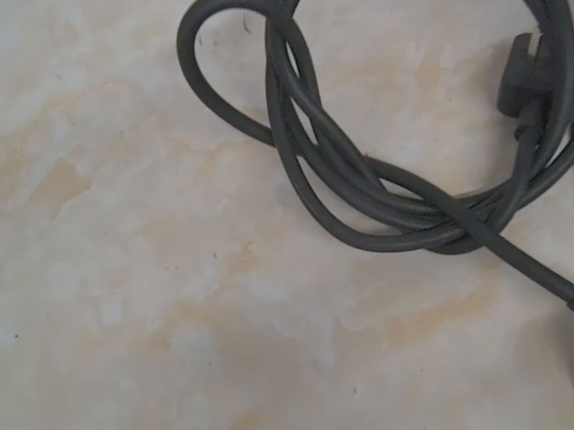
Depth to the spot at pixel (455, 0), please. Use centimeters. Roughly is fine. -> 25
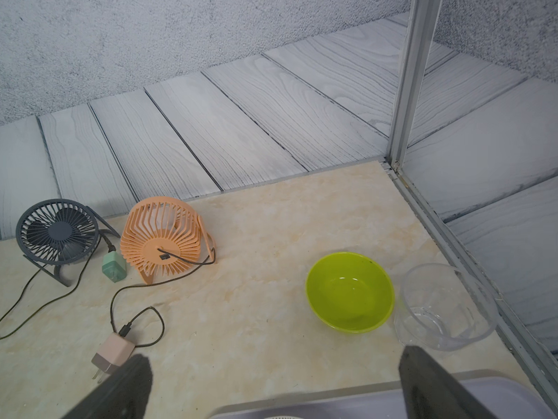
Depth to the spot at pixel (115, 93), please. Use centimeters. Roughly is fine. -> 45
